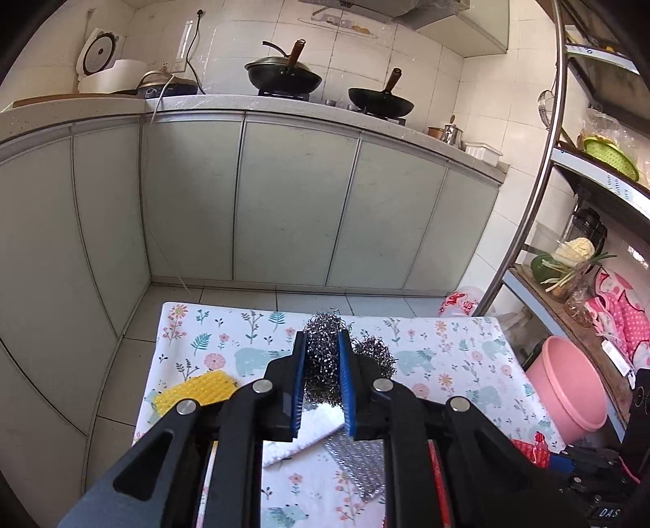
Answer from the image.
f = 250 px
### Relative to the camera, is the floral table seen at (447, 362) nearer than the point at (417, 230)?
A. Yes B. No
A

